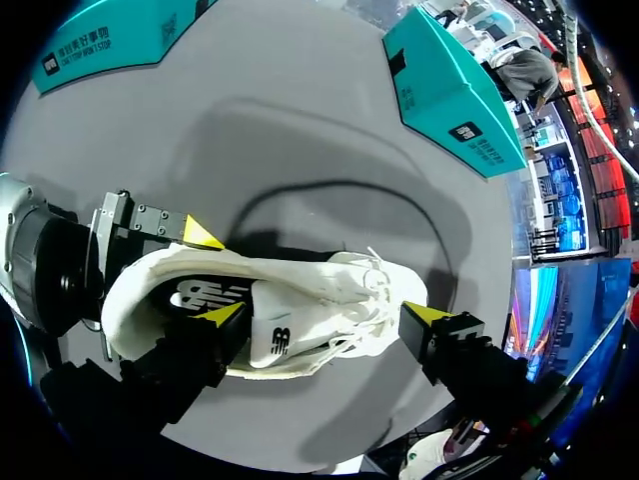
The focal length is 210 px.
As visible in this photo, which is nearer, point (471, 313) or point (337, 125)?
point (337, 125)

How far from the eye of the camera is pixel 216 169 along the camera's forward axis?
0.615 ft

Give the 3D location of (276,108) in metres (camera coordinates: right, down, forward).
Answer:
(-0.058, -0.146, 0.221)

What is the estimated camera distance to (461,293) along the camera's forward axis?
346 mm

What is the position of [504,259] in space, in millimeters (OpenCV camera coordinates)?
(578, 94, 490)

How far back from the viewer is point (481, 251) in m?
0.401

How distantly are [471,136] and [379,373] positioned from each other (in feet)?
1.419

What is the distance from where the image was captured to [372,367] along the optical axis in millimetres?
241

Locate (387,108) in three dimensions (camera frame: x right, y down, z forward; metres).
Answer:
(0.108, -0.205, 0.304)

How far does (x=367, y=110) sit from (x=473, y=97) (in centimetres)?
17.0

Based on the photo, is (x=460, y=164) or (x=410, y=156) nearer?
(x=410, y=156)

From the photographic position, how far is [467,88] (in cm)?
19.2

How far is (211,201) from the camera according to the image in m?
0.183

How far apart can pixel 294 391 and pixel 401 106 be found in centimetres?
45.7

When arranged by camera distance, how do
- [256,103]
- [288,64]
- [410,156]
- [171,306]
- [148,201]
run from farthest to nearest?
[410,156]
[288,64]
[256,103]
[148,201]
[171,306]

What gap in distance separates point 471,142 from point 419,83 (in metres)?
0.159

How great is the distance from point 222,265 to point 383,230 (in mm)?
204

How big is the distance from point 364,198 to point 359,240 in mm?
53

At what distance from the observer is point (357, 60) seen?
0.294 meters

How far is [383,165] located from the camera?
0.922 feet

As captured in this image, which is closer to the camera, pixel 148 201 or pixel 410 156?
pixel 148 201

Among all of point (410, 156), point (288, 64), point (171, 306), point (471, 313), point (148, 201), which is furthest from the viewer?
point (471, 313)

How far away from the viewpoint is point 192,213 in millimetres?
174
